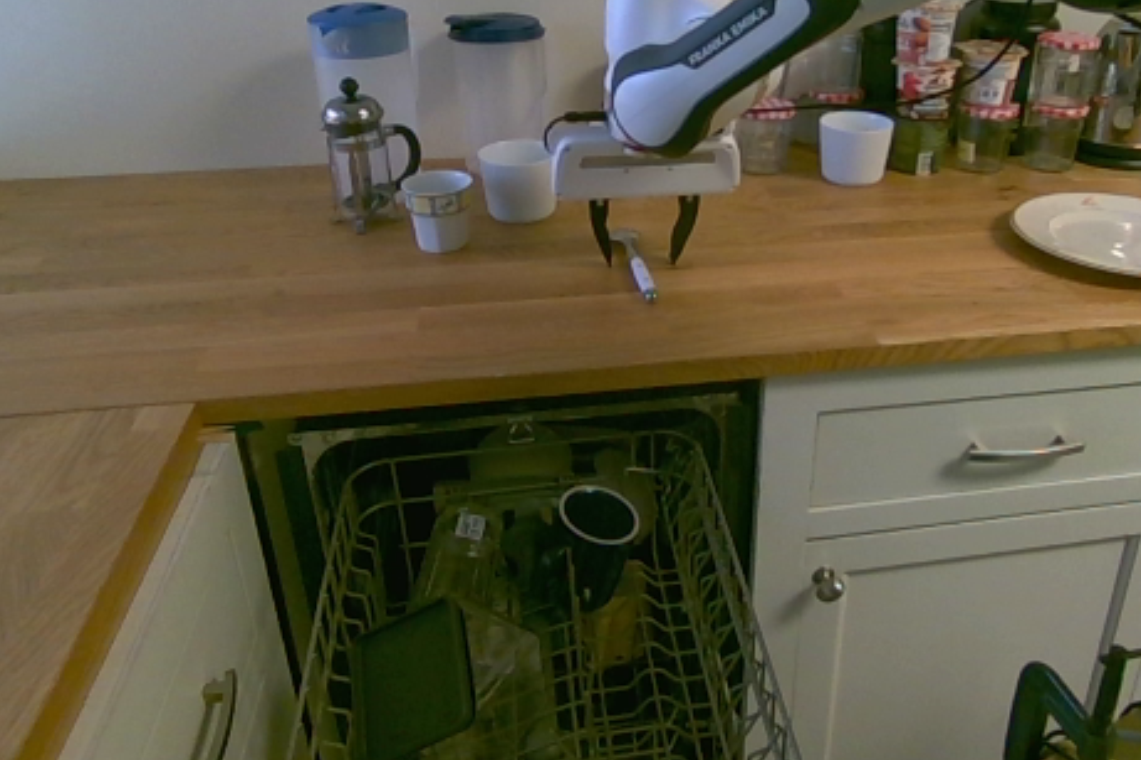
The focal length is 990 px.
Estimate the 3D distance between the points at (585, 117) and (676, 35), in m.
0.175
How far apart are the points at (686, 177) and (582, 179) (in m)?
0.109
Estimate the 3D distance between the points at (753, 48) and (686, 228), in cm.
35.4
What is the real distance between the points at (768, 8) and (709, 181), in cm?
32.4
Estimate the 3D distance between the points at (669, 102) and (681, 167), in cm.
21.9
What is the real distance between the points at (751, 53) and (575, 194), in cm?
32.7
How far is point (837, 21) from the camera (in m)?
0.728
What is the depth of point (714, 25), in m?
0.775
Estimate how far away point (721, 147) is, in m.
1.016
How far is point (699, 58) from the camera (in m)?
0.790
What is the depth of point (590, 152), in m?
1.012
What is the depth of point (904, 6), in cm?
73.9
